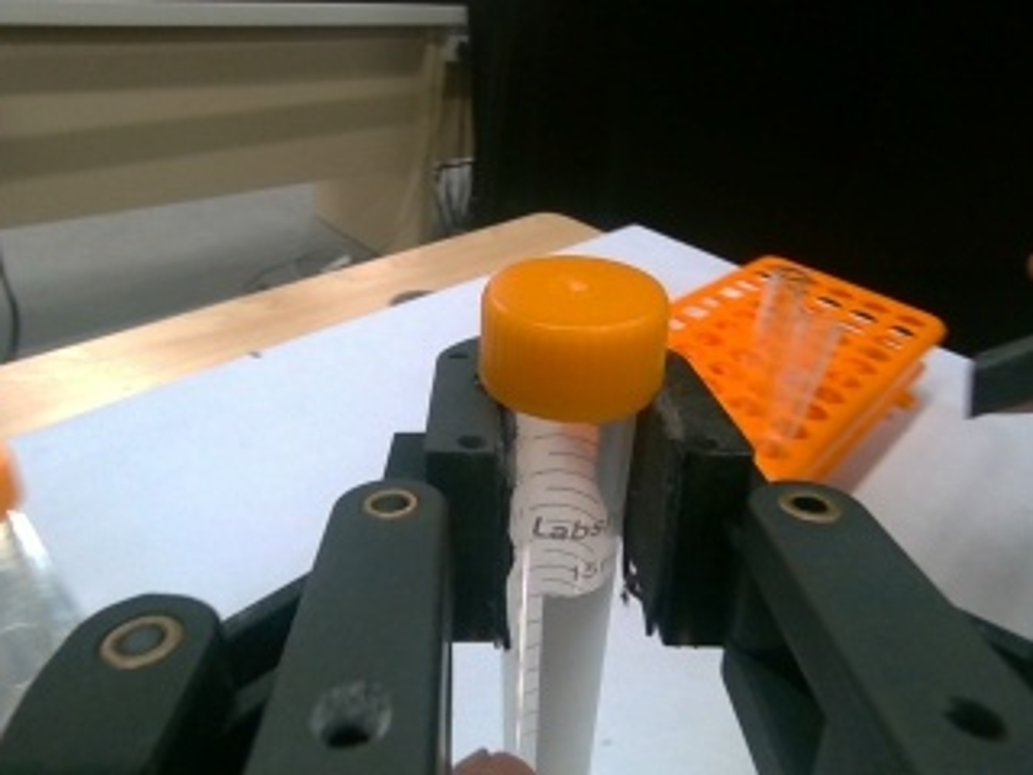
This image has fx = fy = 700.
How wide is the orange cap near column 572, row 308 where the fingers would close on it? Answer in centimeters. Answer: 2 centimeters
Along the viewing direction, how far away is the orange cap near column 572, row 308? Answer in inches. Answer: 3 inches
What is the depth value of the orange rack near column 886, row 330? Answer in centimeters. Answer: 41 centimeters
